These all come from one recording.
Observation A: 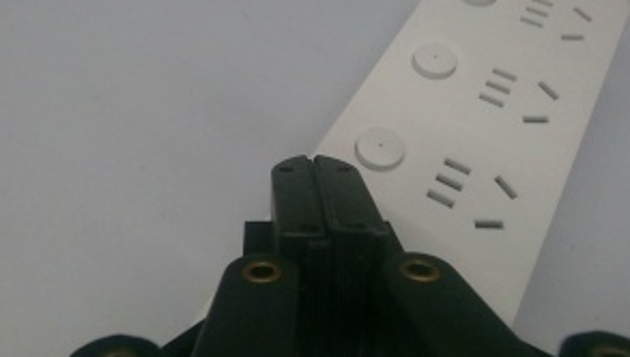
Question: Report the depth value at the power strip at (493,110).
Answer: about 160 mm

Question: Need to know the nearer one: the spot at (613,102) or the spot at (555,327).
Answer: the spot at (555,327)

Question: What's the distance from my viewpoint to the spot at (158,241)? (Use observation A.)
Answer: about 162 mm

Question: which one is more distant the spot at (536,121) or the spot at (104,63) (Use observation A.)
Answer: the spot at (104,63)

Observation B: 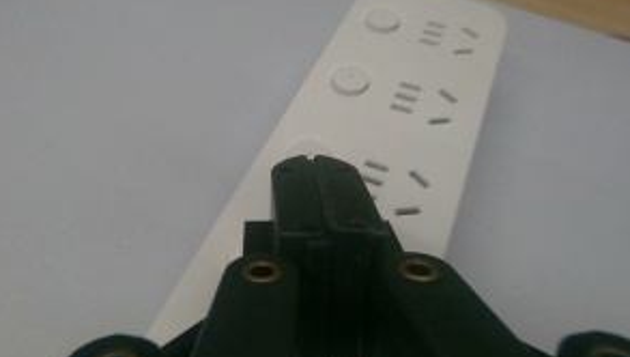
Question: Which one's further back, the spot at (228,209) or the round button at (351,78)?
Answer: the round button at (351,78)

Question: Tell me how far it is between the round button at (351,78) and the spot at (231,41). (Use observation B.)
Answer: about 96 mm

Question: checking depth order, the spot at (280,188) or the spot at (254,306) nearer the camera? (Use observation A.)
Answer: the spot at (254,306)

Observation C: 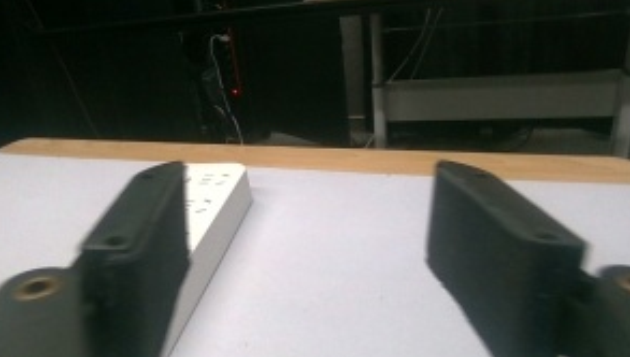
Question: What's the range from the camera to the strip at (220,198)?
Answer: about 343 mm

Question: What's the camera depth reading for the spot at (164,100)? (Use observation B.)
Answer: about 224 mm

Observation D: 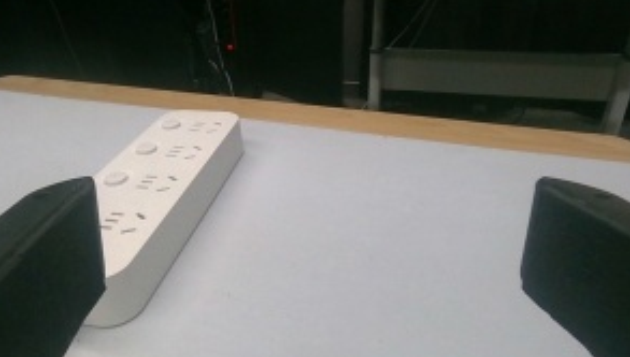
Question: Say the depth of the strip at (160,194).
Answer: about 272 mm

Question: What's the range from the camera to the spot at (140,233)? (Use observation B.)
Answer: about 179 mm

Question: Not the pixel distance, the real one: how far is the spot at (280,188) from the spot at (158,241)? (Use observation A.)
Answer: about 86 mm

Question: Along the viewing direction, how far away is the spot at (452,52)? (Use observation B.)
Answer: about 204 mm

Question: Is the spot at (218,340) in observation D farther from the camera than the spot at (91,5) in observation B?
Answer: no

